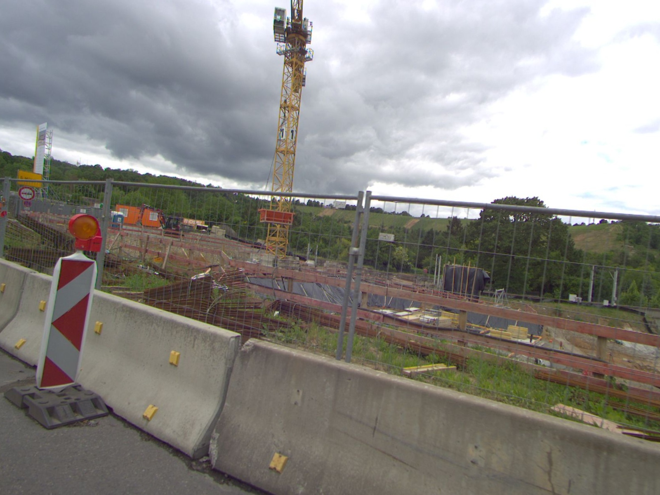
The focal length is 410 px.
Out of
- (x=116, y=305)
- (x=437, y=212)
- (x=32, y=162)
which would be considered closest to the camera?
(x=437, y=212)

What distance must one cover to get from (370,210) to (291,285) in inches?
242

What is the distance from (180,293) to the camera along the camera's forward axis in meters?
8.17

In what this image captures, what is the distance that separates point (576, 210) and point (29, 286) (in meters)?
5.62

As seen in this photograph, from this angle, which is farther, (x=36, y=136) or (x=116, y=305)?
(x=36, y=136)

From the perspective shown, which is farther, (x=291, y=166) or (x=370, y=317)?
(x=291, y=166)

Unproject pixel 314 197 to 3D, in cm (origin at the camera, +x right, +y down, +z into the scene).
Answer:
(-12, -40, 343)

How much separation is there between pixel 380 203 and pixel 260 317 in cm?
492

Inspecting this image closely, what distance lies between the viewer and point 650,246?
7.24 ft

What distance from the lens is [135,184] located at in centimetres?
481

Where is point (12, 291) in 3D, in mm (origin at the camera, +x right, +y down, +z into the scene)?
(-3828, 515, 5179)

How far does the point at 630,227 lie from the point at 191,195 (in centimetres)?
385

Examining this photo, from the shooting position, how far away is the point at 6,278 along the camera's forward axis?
5.39 metres

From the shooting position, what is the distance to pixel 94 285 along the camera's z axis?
11.7ft

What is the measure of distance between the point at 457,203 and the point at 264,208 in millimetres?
33776

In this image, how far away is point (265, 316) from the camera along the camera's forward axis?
7.50 m

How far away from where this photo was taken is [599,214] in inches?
95.0

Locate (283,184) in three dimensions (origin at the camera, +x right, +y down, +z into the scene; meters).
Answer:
(-5.31, -6.93, 47.40)

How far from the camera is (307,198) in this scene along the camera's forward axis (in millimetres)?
3482

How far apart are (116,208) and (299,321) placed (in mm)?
4100

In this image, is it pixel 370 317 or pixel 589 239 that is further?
pixel 370 317

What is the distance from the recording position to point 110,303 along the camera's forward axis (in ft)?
26.8

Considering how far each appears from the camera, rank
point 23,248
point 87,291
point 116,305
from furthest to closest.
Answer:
point 23,248 > point 116,305 > point 87,291
